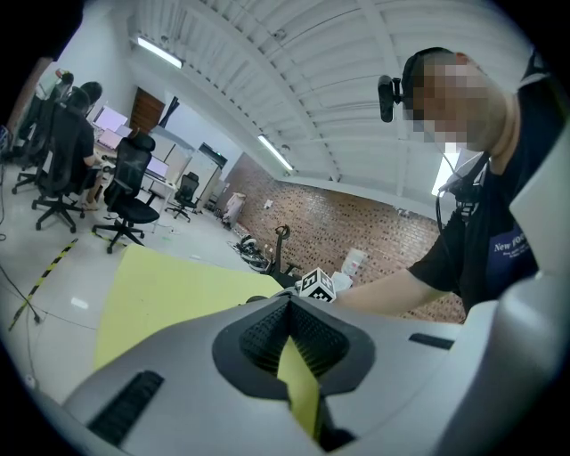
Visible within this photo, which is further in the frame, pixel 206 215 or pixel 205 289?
pixel 206 215

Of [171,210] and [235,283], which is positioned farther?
[171,210]

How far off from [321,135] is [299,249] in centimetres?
245.4

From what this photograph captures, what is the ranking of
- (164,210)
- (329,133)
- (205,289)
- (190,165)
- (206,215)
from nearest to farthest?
(205,289), (329,133), (164,210), (190,165), (206,215)

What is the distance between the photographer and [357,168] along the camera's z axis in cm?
256.2

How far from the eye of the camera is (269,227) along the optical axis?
3.941 metres

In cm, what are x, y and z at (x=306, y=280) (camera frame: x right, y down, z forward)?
(5.2, 13.8, 33.5)

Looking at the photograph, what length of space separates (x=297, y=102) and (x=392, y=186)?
92.96 inches

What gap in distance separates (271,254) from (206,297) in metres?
3.272

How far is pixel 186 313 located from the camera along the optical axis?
0.732ft

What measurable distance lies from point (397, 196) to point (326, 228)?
1604mm

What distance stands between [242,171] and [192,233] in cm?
542.0

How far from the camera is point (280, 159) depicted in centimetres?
309.1

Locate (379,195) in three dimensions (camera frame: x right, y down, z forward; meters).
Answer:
(1.881, -0.664, 2.369)

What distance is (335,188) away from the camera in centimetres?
307.1

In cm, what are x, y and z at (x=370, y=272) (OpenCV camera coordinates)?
(145.4, 77.5, 204.6)

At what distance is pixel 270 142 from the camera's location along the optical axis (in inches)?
104.06

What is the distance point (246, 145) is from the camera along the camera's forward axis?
322.3 cm

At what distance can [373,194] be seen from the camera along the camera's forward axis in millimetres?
2454

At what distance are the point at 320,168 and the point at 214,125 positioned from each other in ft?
10.070

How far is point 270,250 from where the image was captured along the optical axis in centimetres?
361.0

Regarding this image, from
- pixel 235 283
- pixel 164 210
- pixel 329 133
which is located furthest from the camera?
pixel 164 210
